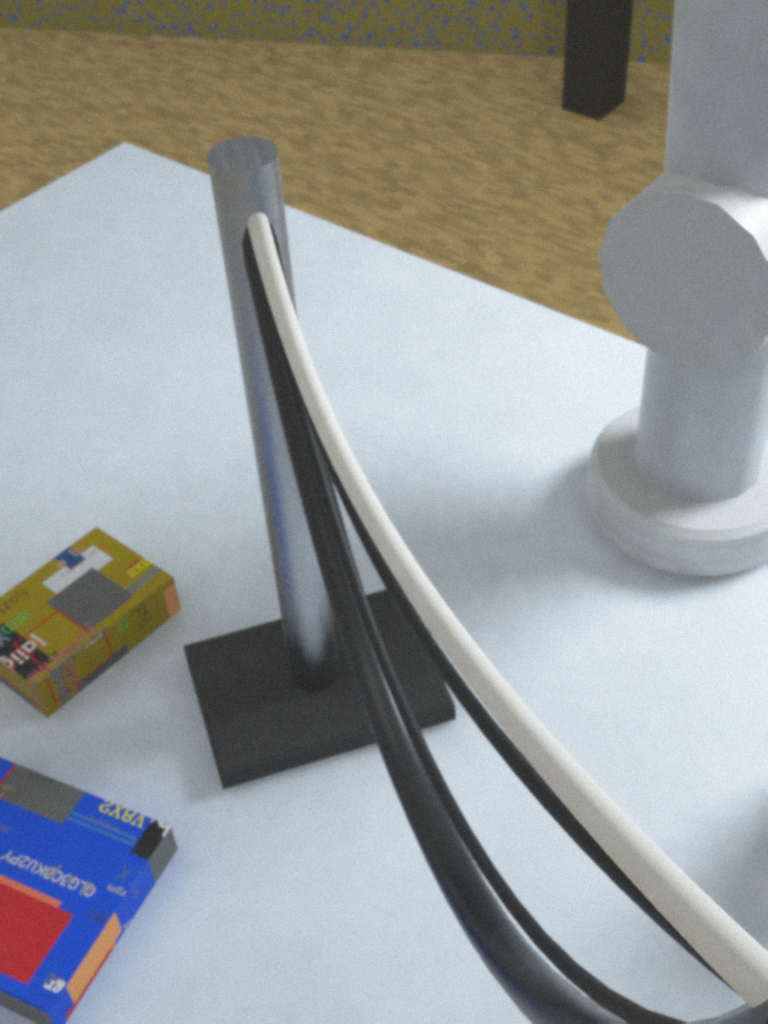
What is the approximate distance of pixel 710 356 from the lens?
1.970ft

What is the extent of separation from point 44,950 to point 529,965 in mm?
281

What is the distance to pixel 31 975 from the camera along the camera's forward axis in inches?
20.79

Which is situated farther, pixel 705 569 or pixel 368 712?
pixel 705 569

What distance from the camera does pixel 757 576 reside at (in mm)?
695

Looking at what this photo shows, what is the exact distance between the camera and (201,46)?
3.286m

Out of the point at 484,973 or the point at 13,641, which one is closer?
the point at 484,973

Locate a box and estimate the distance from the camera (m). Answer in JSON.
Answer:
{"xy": [79, 618], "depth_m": 0.660}

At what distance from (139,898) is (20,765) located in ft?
0.297

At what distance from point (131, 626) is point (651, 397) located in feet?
0.977

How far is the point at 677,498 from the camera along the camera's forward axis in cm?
69.1

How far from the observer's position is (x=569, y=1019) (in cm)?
28.6

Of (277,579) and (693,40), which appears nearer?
(693,40)

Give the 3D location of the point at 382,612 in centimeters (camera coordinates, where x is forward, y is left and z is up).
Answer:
(67.0, 0.1, -5.3)

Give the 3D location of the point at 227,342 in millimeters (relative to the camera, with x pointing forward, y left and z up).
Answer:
(873, 107, 116)

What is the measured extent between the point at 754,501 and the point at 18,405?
468 mm

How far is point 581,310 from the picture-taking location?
237.4cm

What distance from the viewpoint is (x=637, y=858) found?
0.713 ft
